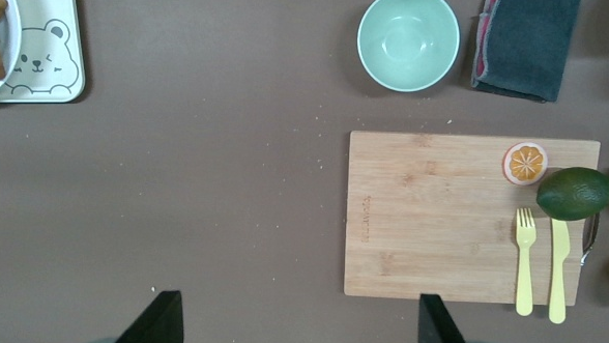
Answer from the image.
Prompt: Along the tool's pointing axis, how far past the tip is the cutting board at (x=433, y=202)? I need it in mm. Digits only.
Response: 378

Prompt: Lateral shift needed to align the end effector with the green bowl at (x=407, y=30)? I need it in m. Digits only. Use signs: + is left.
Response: -0.111

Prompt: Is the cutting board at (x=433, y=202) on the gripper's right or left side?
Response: right

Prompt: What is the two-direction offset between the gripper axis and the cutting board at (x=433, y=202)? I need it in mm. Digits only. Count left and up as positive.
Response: -154, -46

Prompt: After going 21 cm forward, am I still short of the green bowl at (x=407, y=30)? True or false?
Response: true

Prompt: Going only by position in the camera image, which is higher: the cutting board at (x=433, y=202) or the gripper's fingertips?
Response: the cutting board at (x=433, y=202)

